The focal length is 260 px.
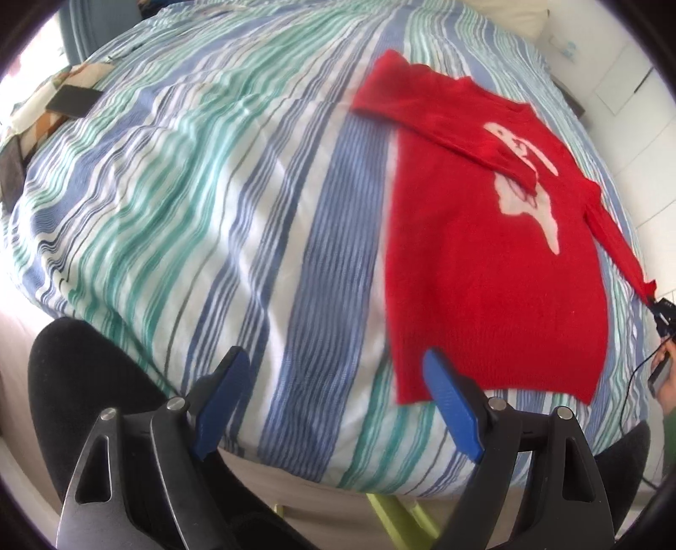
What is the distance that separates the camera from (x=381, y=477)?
0.489ft

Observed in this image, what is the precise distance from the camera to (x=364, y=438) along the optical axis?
0.148 metres

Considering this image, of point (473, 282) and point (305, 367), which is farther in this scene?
point (473, 282)

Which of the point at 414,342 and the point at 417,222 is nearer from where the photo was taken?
the point at 414,342

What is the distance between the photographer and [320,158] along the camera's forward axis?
0.689ft

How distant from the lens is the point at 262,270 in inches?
6.64

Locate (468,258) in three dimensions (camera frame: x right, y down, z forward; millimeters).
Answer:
(110, -19, 194)

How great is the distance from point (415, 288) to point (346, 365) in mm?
72

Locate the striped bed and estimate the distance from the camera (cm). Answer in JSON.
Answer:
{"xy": [211, 211], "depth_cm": 18.0}

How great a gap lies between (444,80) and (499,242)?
0.301 m

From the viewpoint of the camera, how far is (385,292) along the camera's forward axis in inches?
7.01

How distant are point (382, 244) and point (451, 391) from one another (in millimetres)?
127

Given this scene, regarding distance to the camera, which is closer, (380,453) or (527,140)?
(380,453)

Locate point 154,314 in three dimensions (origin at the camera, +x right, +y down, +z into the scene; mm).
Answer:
(-114, 21, 138)

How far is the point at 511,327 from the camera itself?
7.11 inches

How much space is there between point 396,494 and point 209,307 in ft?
0.671

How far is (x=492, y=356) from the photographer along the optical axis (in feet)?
0.562

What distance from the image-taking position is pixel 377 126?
24.0 centimetres
